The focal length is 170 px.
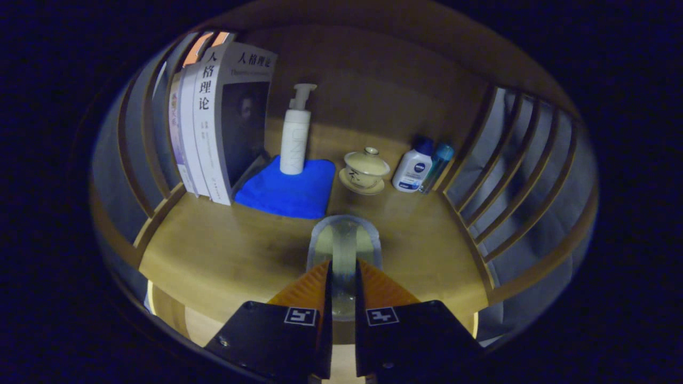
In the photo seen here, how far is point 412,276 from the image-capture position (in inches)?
7.20

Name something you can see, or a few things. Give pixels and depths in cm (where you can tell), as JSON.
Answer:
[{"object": "blue cloth", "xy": [288, 189], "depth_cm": 23.9}, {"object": "tape roll", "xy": [344, 248]}, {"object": "countertop", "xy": [224, 256], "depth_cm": 14.8}]

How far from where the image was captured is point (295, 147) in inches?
10.25

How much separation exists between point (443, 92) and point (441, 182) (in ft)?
0.782

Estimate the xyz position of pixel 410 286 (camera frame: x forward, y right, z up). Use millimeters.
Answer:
(170, 78, -128)

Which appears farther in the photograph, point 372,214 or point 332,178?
point 332,178

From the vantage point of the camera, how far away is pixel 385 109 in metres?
0.261

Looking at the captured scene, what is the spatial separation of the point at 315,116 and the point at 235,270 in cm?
29.3

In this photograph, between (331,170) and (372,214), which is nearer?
(372,214)

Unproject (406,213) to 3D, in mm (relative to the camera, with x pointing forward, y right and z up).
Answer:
(285, 104, -37)

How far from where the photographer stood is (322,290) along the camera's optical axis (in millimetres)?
89

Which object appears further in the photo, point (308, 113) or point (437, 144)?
point (437, 144)

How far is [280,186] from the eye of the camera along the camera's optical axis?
0.243 meters

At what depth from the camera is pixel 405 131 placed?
0.945 feet

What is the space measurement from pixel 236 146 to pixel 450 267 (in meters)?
0.380

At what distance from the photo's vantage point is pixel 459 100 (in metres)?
0.227

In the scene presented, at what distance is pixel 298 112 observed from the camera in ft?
0.733

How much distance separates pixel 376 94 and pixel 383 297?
31.0 cm
